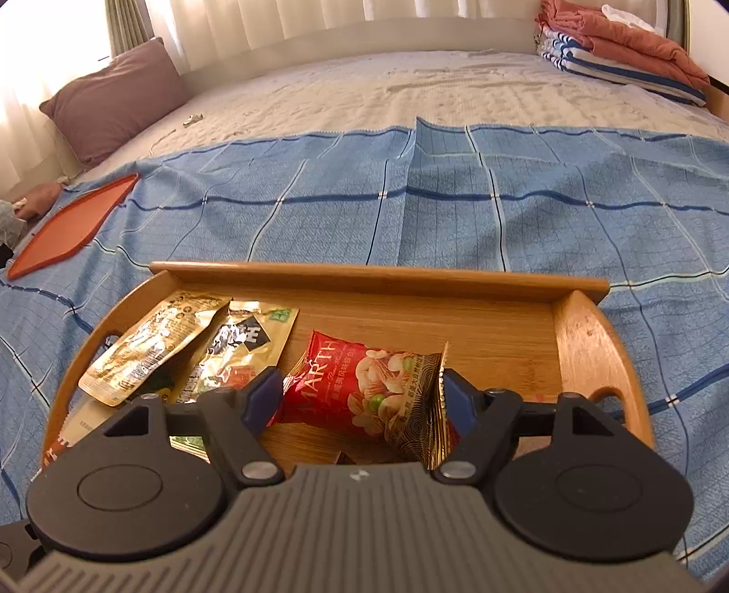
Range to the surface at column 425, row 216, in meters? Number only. 0.278
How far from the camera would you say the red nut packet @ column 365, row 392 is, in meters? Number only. 0.129
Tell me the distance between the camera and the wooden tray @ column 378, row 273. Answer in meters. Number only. 0.220
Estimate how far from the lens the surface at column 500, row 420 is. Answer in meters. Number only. 0.074
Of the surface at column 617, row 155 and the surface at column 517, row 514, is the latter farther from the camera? No.
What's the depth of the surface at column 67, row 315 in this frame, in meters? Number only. 0.265
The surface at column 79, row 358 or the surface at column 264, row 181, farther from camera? surface at column 264, row 181
